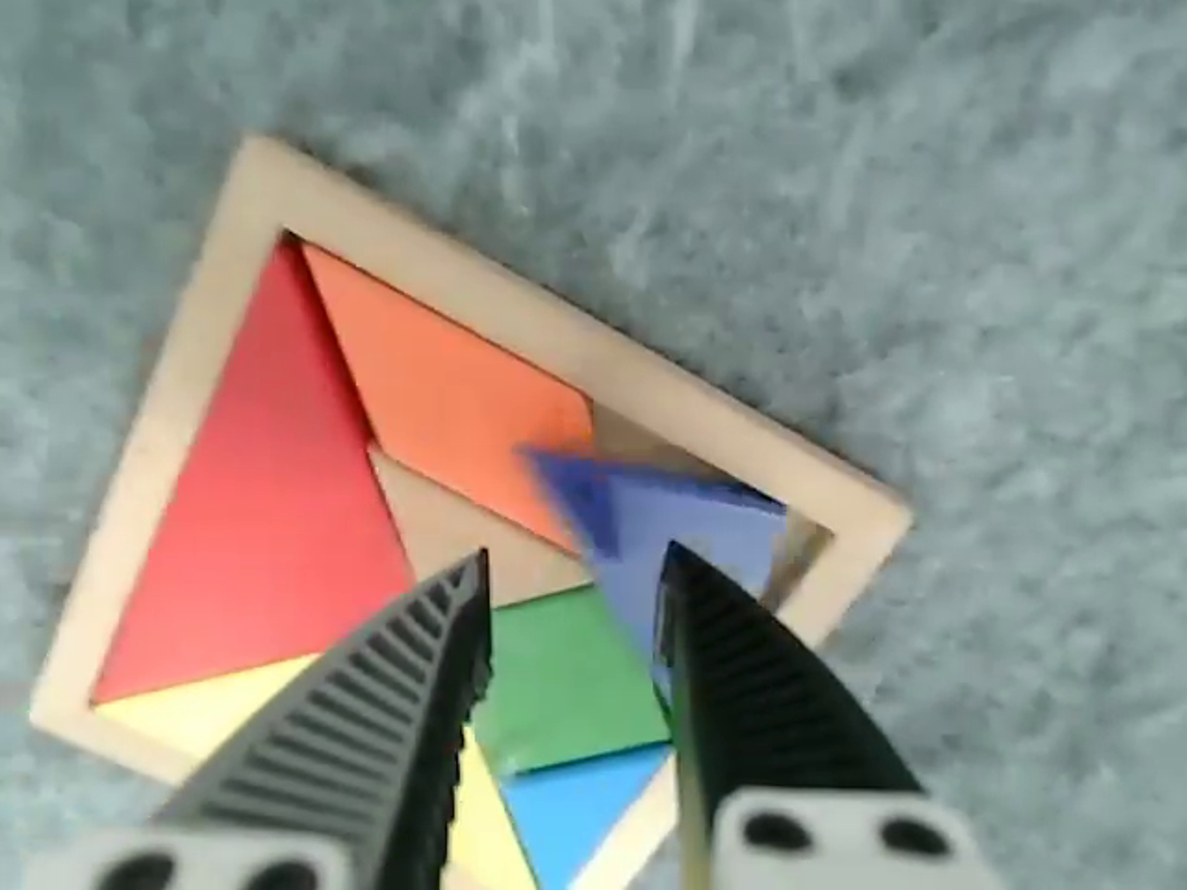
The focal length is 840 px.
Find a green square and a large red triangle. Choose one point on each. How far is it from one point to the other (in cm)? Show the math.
Green square: pixel (566, 677), depth ≈ 15.4 cm
Large red triangle: pixel (262, 503), depth ≈ 14.3 cm
Offset in the image plane ≈ 6.1 cm
Depth offset = 15.4 − 14.3 = 1.1 cm
Total distance = √(offset in the image plane² + depth offset²) = √(6.1² + 1.1²) = 6.2 cm
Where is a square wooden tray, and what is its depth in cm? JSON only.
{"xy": [243, 186], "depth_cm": 12.4}
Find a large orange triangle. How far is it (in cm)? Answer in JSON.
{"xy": [455, 397], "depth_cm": 13.5}
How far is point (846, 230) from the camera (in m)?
0.133
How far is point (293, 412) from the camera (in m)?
0.137
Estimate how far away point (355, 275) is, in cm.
12.8
